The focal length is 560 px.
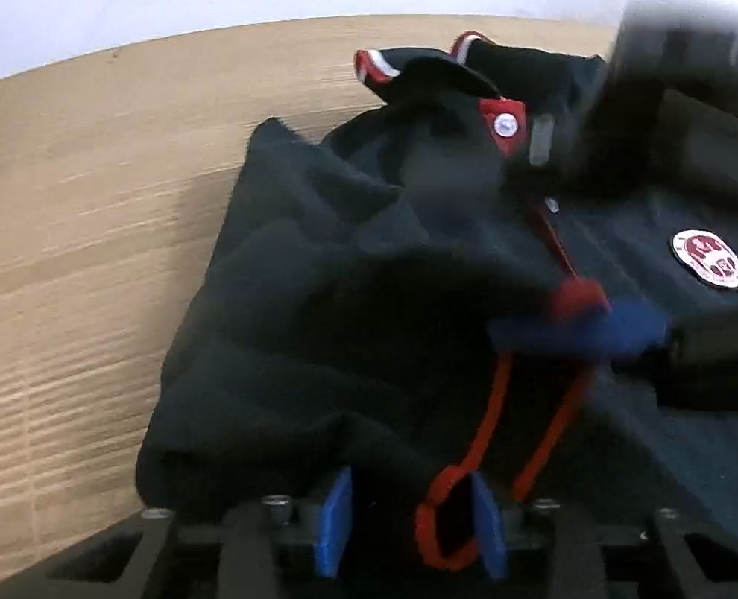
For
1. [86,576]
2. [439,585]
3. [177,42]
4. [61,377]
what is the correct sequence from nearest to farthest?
[86,576] < [439,585] < [61,377] < [177,42]

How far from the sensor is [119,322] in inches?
8.59

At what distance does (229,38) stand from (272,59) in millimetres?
73

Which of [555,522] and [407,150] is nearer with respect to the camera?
[555,522]

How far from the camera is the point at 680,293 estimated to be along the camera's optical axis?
0.250 metres

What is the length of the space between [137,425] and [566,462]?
0.149m

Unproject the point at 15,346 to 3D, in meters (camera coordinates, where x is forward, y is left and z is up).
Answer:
(0.204, 0.151, -0.017)

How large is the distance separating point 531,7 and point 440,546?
0.653 meters

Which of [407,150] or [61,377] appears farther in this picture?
[407,150]

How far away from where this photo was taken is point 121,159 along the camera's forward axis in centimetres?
30.7

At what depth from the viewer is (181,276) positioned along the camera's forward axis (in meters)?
0.240

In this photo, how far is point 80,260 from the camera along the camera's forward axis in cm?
24.3

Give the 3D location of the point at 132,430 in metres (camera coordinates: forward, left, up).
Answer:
(0.184, 0.085, -0.045)

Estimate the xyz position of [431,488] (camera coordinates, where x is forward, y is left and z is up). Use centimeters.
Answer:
(13.9, -1.6, -4.9)

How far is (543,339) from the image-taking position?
164 millimetres

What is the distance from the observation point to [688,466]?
0.574ft

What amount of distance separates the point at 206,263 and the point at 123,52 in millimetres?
319

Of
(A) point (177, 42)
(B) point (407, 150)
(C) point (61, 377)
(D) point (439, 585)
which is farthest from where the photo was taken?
(A) point (177, 42)

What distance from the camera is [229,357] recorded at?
0.164 metres

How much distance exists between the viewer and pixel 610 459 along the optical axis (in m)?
0.173

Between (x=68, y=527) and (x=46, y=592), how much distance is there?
0.366 feet

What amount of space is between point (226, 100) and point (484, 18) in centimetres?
35.5
